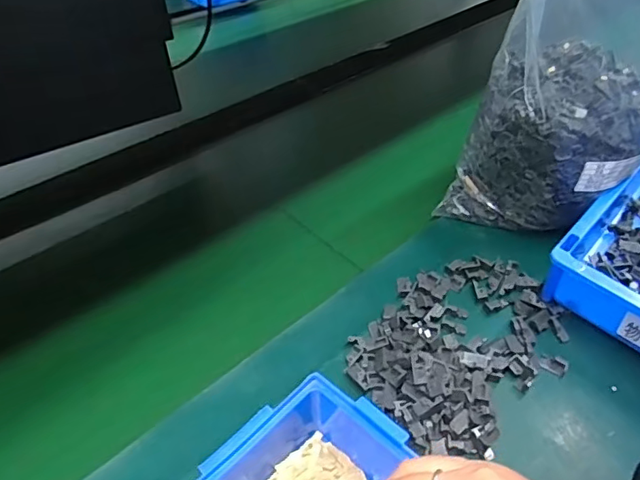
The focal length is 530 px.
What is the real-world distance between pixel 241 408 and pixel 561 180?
1.041 ft

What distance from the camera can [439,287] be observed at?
46.9 cm

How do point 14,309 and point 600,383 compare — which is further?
point 14,309

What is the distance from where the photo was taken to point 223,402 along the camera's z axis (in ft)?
1.338

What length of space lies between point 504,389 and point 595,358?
0.289ft

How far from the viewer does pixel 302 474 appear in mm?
361

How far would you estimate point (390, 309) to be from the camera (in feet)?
1.478

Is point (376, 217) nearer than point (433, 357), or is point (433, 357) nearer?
point (433, 357)

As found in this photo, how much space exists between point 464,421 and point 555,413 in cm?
7.5

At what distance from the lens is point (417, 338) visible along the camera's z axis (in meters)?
0.417

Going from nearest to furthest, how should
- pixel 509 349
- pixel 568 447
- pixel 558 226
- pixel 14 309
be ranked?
1. pixel 568 447
2. pixel 509 349
3. pixel 558 226
4. pixel 14 309

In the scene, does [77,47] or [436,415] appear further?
[77,47]

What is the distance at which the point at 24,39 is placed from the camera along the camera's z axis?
523mm

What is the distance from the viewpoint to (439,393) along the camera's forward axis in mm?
381

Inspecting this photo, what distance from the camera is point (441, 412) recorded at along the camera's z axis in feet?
1.241

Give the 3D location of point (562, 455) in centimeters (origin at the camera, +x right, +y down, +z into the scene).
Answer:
(17.4, 15.3, 36.7)

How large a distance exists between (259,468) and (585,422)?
0.237m

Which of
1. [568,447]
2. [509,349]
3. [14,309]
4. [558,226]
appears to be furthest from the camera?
[14,309]

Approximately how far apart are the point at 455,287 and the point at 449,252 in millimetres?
45

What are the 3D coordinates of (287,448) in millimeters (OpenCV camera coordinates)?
(-19, 140, 377)

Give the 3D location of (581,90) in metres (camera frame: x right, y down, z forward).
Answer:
(0.234, -0.133, 0.441)

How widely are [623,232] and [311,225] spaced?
30.9 cm

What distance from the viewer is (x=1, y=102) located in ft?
1.751
